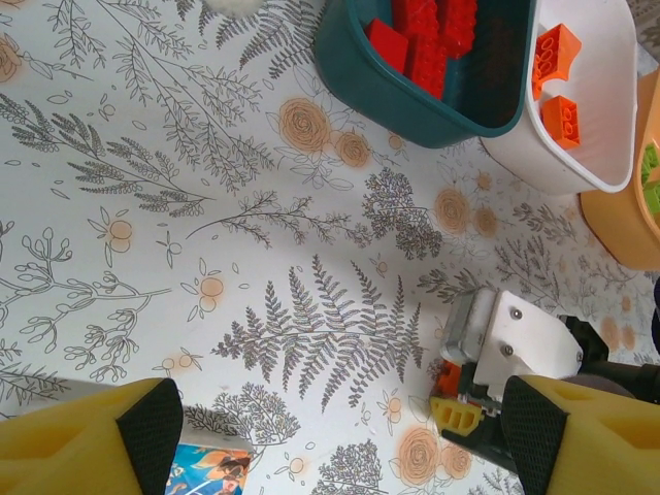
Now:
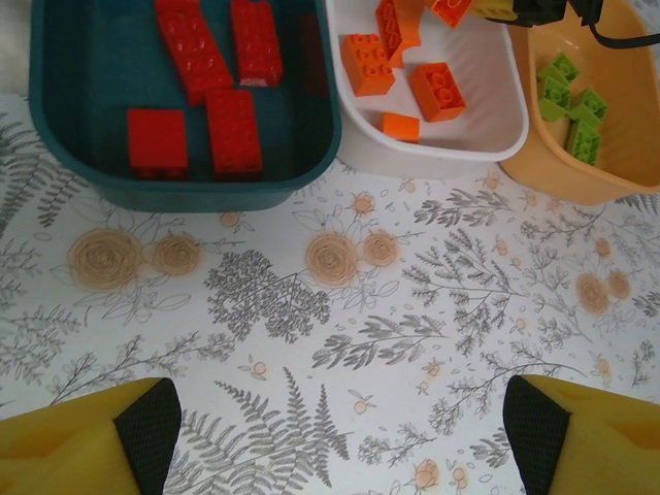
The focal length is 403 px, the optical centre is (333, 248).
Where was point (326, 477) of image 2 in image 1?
[402, 374]
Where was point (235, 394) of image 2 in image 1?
[361, 277]
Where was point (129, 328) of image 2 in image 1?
[306, 187]
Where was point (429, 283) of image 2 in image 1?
[509, 265]
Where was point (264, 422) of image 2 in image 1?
[374, 309]
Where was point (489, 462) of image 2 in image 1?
hidden
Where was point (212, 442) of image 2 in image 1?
[336, 306]
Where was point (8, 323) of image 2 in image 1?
[227, 137]
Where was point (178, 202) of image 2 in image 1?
[393, 106]
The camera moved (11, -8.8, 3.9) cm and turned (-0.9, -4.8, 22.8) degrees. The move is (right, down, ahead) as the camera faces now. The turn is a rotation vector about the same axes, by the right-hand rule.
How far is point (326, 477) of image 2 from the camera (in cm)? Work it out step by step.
In image 1: (402, 374)
Lens distortion: small
Corrected for the turn = (402, 374) rotated by (0.9, 4.8, -22.8) degrees = (480, 326)
Parallax in x = 480 - 326 = 154 px
Pixels from centre = 480 - 333 = 147 px
Depth = (focal length × move right - pixels from centre × move ahead) / parallax = (403 × 11 - 147 × 3.9) / 154 = (4433 - 573.3) / 154 = 3859.7 / 154 = 25.1 cm
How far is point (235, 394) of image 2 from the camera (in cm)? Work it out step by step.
In image 1: (361, 277)
Lens distortion: small
Corrected for the turn = (361, 277) rotated by (0.9, 4.8, -22.8) degrees = (402, 251)
Parallax in x = 402 - 235 = 167 px
Pixels from centre = 402 - 333 = 69 px
Depth = (focal length × move right - pixels from centre × move ahead) / parallax = (403 × 11 - 69 × 3.9) / 167 = (4433 - 269.1) / 167 = 4163.9 / 167 = 24.9 cm
